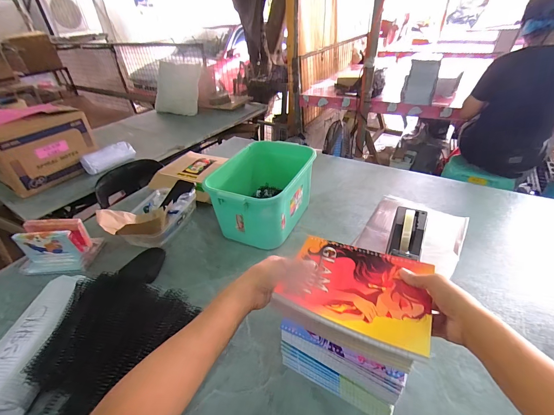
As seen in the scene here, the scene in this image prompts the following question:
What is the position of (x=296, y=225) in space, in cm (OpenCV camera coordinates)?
(6.2, 5.6, 87.0)

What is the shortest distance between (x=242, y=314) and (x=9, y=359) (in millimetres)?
508

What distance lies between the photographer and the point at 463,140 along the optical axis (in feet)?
5.122

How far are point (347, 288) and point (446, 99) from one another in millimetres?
2160

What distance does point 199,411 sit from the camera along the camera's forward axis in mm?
483

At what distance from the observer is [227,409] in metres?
0.484

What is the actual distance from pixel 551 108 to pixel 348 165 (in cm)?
99.6

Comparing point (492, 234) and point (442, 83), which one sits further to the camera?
point (442, 83)

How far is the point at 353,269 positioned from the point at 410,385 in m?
0.260

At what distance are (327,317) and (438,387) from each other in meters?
0.308

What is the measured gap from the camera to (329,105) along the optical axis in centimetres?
223.8

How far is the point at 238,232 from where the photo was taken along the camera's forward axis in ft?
2.601

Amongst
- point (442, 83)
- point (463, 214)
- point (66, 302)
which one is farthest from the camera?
point (442, 83)

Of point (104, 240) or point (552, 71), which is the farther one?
point (552, 71)

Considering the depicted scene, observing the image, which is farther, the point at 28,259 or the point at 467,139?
the point at 467,139

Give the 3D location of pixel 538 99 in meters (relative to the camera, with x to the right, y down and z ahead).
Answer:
(1.225, -0.508, 1.283)

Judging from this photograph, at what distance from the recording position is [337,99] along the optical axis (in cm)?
216.8

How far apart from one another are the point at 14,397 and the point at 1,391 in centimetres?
2.3

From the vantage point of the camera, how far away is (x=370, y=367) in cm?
40.8

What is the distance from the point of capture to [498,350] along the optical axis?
0.878 feet

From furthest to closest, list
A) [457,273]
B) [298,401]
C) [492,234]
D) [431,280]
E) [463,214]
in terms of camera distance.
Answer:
1. [463,214]
2. [492,234]
3. [457,273]
4. [298,401]
5. [431,280]

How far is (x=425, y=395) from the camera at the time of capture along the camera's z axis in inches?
18.64

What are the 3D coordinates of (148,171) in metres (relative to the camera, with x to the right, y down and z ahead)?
(-0.737, -0.209, 1.570)
